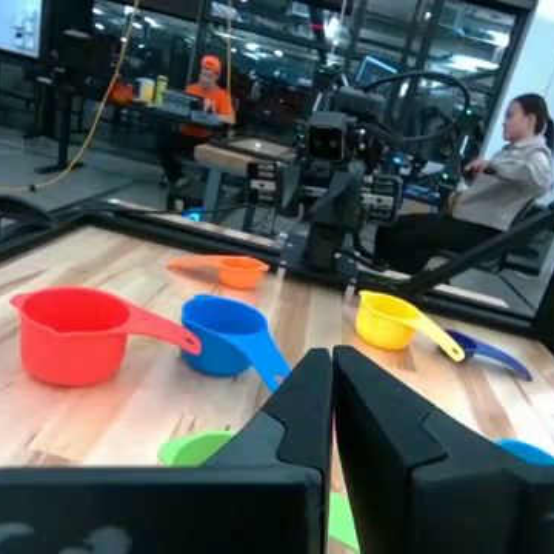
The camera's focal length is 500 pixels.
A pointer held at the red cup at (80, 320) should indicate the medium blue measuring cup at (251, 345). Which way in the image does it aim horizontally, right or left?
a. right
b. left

a

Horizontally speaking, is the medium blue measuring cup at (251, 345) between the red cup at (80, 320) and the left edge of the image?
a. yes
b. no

b

